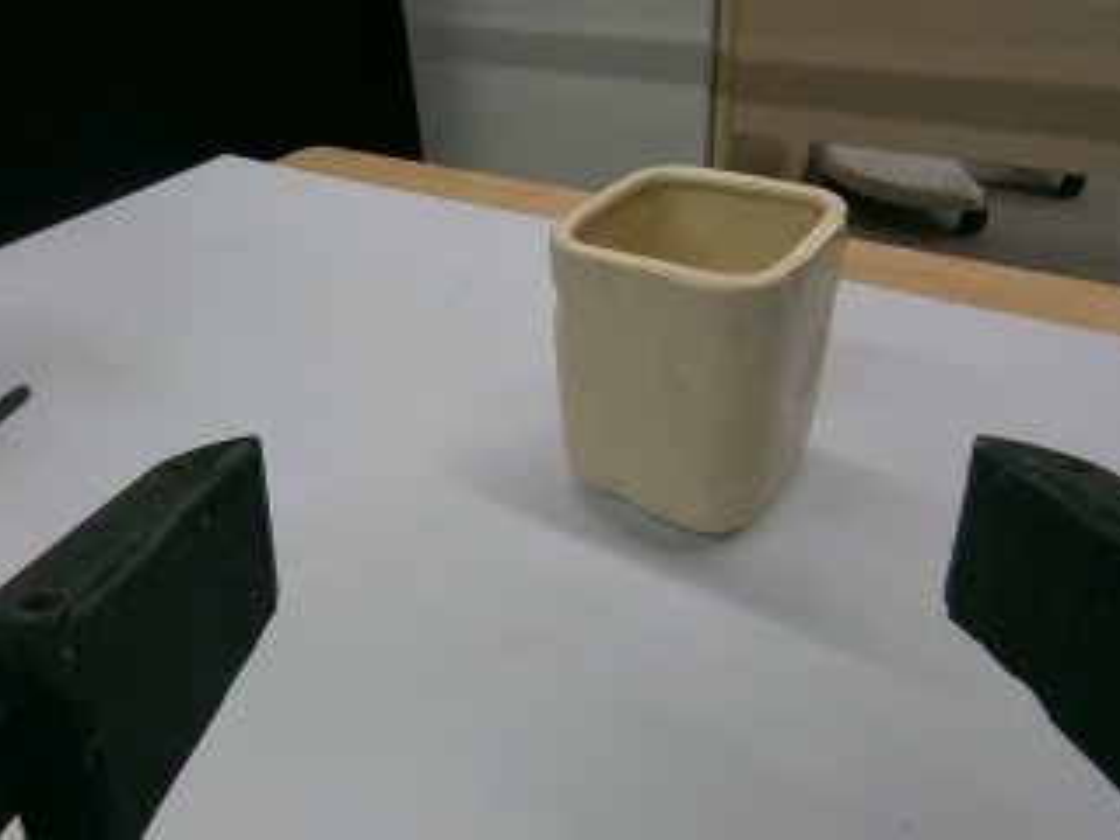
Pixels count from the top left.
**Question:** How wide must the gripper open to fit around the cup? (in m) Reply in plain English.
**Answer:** 0.093 meters

